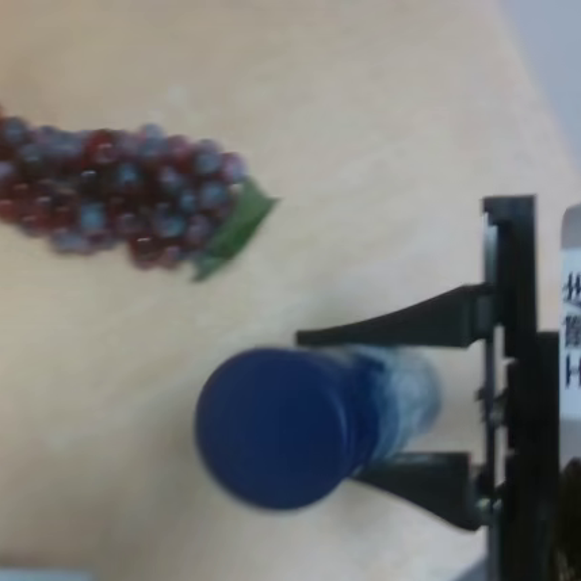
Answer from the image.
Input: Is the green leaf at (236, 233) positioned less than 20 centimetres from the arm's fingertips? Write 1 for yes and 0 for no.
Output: 0
